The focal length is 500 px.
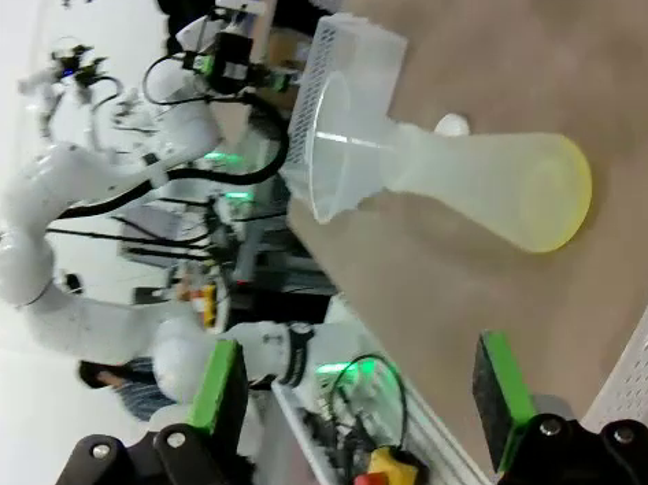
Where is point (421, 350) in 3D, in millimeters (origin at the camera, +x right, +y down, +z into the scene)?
(114, 127, 570)

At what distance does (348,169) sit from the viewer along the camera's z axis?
1.138 ft

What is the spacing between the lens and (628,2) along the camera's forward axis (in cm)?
33.3

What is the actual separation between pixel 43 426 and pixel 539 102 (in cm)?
330.0

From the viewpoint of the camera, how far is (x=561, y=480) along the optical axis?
8.8 cm

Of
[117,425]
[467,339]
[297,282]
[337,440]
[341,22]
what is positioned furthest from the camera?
[117,425]

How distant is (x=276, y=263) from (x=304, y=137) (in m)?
1.336

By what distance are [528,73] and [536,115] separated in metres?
0.049

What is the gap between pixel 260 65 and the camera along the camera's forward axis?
0.669m

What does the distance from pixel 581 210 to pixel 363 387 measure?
0.657 meters

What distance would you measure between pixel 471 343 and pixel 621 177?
0.228 metres

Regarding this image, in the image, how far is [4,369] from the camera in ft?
9.755

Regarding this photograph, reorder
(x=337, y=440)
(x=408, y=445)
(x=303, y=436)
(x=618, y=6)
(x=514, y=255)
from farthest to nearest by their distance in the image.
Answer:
1. (x=303, y=436)
2. (x=337, y=440)
3. (x=408, y=445)
4. (x=514, y=255)
5. (x=618, y=6)

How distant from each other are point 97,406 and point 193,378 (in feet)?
9.078

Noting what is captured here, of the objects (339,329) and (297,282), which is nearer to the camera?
(339,329)

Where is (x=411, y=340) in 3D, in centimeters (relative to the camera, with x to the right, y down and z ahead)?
(10.6, 11.9, 59.1)

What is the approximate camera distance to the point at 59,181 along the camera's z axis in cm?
72.6

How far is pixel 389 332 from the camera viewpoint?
2.084 ft

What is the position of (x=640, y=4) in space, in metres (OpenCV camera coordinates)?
(0.263, -0.196, 0.321)

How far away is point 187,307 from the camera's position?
916mm

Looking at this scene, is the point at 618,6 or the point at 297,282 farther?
the point at 297,282

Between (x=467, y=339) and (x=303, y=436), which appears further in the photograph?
(x=303, y=436)

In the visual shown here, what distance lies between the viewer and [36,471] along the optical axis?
7.712 feet
